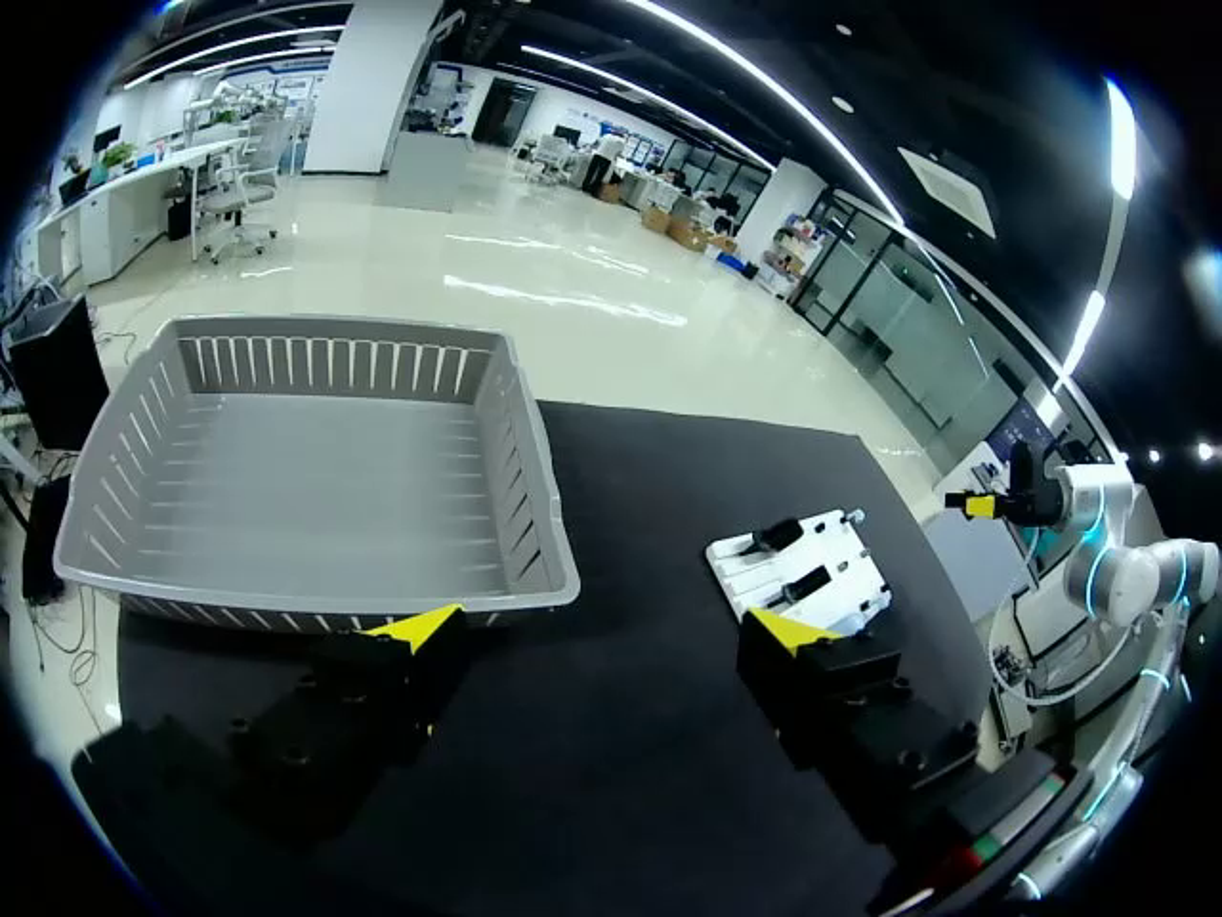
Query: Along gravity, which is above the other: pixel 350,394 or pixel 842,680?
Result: It's pixel 842,680.
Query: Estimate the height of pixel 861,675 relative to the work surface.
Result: Its height is 20.5 centimeters.
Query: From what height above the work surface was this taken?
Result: It's 25.4 centimeters up.
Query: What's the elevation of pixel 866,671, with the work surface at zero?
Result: It's 20.6 centimeters up.
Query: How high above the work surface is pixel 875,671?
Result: Its height is 20.7 centimeters.
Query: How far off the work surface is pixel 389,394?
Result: It's 0.0 centimeters up.
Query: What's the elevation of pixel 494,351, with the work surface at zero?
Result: Its height is 5.6 centimeters.
